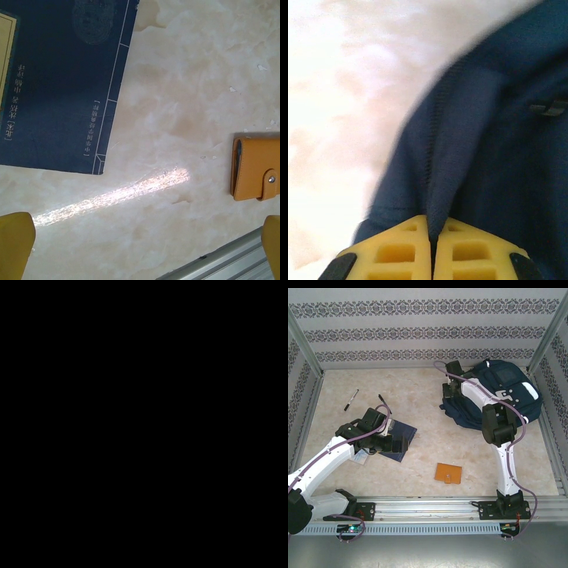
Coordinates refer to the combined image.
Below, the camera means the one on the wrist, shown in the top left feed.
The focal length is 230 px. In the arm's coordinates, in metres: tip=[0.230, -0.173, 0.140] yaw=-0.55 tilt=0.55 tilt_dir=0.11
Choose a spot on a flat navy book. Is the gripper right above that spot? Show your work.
Flat navy book: at (50, 76)
Going straight down, the gripper lands at: (87, 165)
Gap right in the image ≈ -0.027 m
Gap up in the image ≈ 0.074 m
Image right, in the arm's axes = (cos(yaw), sin(yaw)) = (cos(-0.55), sin(-0.55)) = (0.853, -0.523)
Image up, in the arm's axes = (-sin(yaw), cos(yaw)) = (0.523, 0.853)
Move = gap right × image right + gap up × image up = -0.027 × (0.853, -0.523) + 0.074 × (0.523, 0.853) = (0.016, 0.077) m
New position = tip + move = (0.230, -0.173) + (0.016, 0.077) = (0.246, -0.096) m
Length of the move = √(0.016² + 0.077²) = 0.079 m
Lined up (within 0.02 m)? 0.079 ≥ 0.02, so no
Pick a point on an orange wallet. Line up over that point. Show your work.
Orange wallet: at (266, 166)
Going straight down, the gripper lands at: (87, 165)
Gap right in the image ≈ 0.217 m
Gap up in the image ≈ -0.021 m
Image right, in the arm's axes = (cos(yaw), sin(yaw)) = (cos(-0.55), sin(-0.55)) = (0.853, -0.523)
Image up, in the arm's axes = (-sin(yaw), cos(yaw)) = (0.523, 0.853)
Move = gap right × image right + gap up × image up = 0.217 × (0.853, -0.523) + (-0.021) × (0.523, 0.853) = (0.174, -0.131) m
New position = tip + move = (0.230, -0.173) + (0.174, -0.131) = (0.404, -0.304) m
Length of the move = √(0.174² + (-0.131)²) = 0.218 m
Lined up before moving (within 0.02 m)? 0.218 ≥ 0.02, so no
